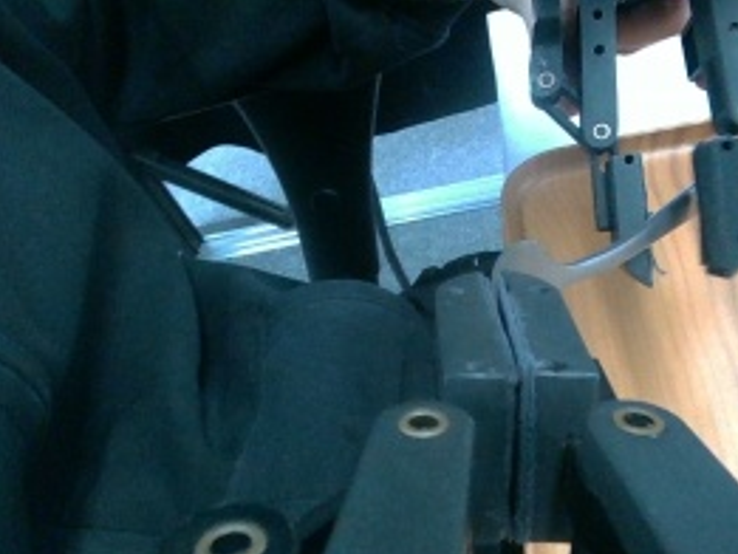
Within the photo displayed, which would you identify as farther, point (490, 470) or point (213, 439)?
point (213, 439)

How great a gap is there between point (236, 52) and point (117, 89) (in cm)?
7.4

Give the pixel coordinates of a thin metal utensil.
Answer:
[609, 255]

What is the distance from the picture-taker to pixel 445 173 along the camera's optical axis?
150.6 cm

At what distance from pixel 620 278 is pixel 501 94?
18.8 centimetres

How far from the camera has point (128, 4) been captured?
1.127 ft

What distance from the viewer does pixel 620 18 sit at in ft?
0.648

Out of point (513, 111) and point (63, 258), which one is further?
point (513, 111)

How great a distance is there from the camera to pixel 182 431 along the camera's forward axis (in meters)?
0.262

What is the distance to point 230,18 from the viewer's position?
349mm

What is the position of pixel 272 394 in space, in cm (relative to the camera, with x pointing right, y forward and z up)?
(-3.8, 25.6, -4.8)

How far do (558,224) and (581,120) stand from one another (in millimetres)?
124

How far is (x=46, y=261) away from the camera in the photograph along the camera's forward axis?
0.813ft

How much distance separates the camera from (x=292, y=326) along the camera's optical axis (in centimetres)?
29.3

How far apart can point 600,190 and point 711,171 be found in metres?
0.032

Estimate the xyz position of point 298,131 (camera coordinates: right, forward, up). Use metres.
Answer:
(-0.050, 0.462, 0.107)

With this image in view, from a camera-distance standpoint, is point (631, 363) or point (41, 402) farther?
point (631, 363)

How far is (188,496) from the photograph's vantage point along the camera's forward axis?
245mm
